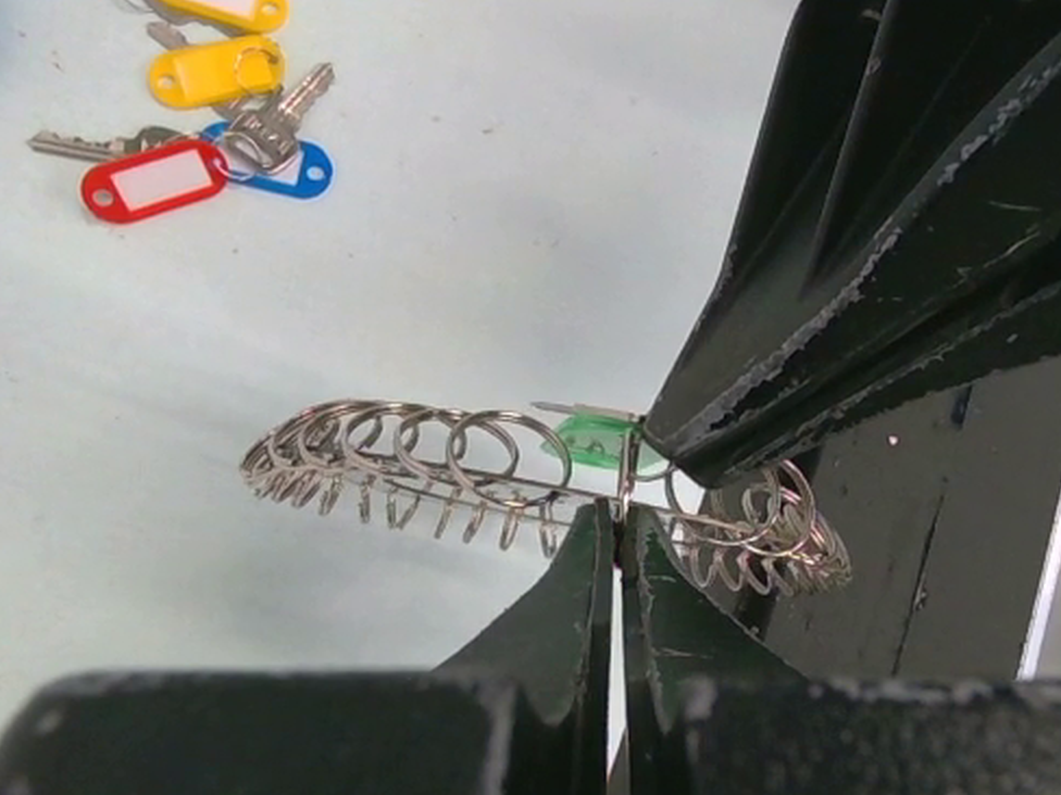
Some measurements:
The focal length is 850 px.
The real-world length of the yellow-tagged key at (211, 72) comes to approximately 2 in.
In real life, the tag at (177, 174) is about 2 in long.
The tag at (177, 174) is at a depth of 12 in.
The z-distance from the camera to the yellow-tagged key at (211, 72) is 12 in.
